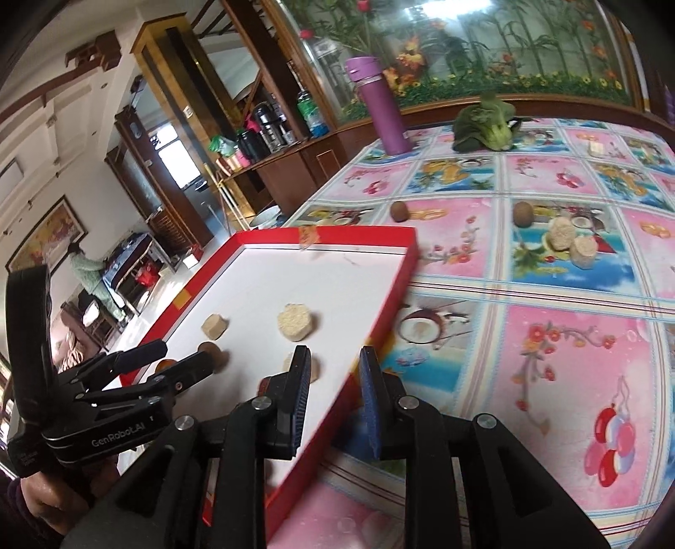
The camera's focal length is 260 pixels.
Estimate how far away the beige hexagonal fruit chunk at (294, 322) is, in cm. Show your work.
True span ≈ 2.9 cm
Edges: (294, 304), (294, 341)
Apparent span = 341 - 304 = 37 px
Distance from the camera = focal length · true span / apparent span = 260 · 2.9 / 37 = 20.4 cm
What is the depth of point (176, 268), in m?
3.292
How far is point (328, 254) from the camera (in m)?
0.274
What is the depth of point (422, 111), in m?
0.989
